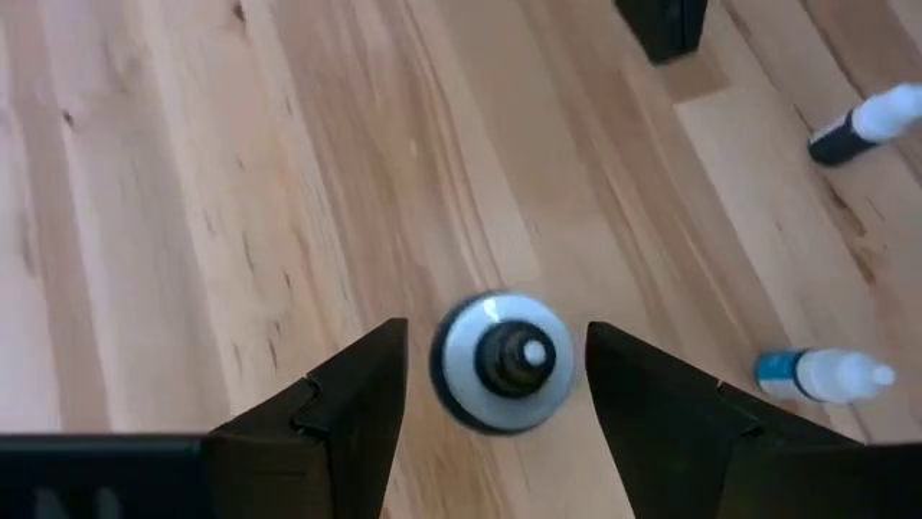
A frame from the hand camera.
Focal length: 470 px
end effector lateral offset to the white-capped bottle @ x=827, y=375 - right by 11.1 centimetres
EE vertical move in image to aim at the white-capped bottle @ x=827, y=375 - down
range to the white-capped bottle @ x=827, y=375 - 15.3 centimetres
